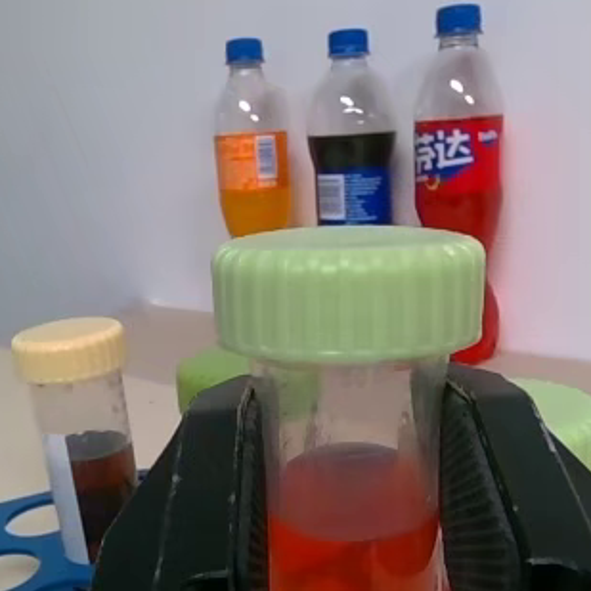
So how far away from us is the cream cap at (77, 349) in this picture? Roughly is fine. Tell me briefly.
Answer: I'd say 22 cm.
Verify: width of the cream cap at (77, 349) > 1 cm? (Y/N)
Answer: Y.
